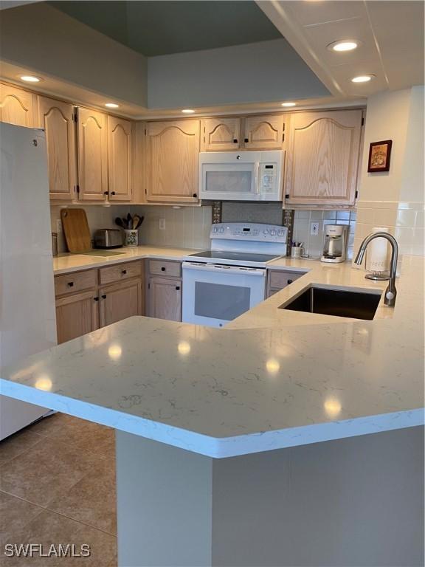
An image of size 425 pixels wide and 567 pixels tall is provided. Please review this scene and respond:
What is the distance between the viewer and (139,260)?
3553 mm

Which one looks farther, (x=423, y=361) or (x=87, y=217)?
(x=87, y=217)

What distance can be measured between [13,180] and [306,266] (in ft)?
6.75

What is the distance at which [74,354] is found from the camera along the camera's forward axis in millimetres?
967

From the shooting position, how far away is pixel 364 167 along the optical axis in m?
2.91

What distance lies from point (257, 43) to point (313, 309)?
2099mm

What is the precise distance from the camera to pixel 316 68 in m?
2.16

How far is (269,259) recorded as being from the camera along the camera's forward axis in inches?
134

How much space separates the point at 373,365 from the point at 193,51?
10.5 ft

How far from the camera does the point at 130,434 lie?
97 centimetres

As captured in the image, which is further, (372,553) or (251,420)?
(372,553)

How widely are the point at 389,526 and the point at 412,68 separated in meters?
2.17

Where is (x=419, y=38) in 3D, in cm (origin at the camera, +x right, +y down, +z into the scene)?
(88, -104, 173)

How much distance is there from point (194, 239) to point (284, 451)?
320 cm

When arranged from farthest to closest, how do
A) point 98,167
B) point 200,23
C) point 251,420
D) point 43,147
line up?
point 98,167
point 200,23
point 43,147
point 251,420

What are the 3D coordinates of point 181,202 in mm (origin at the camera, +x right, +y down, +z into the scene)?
(-283, -728, 3674)

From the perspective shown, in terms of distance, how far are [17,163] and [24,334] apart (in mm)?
925

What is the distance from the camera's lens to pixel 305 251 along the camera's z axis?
11.7 feet

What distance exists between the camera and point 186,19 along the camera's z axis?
2729mm

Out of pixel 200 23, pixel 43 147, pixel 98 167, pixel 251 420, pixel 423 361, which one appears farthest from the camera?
pixel 98 167

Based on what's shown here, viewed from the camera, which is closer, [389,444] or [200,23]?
[389,444]

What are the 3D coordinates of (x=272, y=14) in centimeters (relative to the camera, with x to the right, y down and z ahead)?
(22, -100, 152)

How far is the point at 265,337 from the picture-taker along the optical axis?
1121mm
